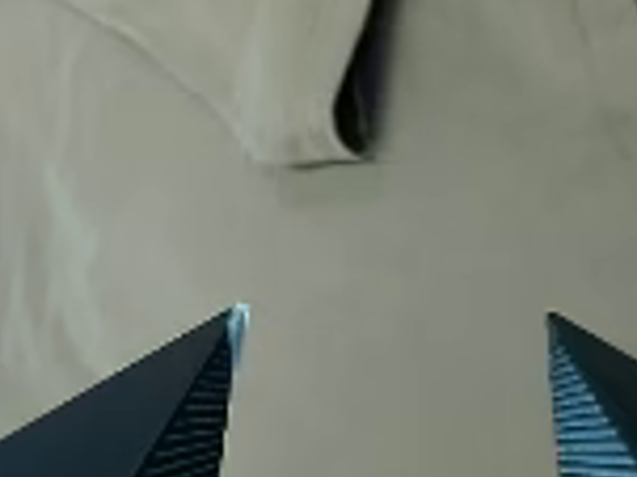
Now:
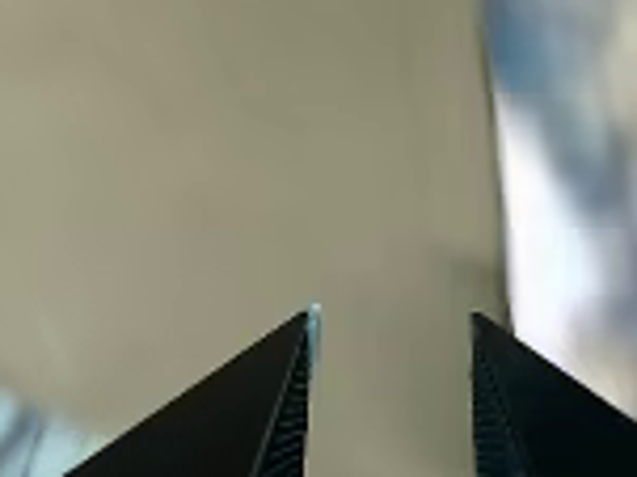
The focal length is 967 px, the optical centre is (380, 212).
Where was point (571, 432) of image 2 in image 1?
on the gripper
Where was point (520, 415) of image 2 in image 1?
on the gripper
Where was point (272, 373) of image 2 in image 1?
on the gripper
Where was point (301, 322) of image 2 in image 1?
on the gripper
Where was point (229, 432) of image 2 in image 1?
on the gripper
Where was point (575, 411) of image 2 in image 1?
on the gripper
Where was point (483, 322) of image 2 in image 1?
on the gripper
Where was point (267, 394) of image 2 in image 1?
on the gripper
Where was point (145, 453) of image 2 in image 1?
on the gripper
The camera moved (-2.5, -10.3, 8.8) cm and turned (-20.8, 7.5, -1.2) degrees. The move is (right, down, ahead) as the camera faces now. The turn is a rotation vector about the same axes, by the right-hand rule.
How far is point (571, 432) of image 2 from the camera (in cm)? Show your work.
Same point in image 1: it moves with the camera, so can't triangulate
Depth ≈ 11.9 cm
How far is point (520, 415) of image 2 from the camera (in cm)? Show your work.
Same point in image 1: it moves with the camera, so can't triangulate
Depth ≈ 12.7 cm
